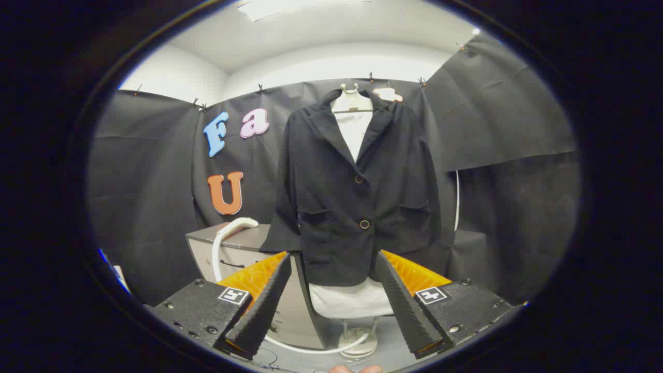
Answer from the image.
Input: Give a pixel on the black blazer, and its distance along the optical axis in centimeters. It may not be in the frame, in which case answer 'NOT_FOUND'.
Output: [352, 197], 39 cm
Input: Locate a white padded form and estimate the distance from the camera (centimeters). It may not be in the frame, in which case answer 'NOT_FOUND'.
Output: [352, 300], 35 cm
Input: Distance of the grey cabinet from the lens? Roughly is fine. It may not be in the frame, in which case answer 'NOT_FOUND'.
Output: 41 cm
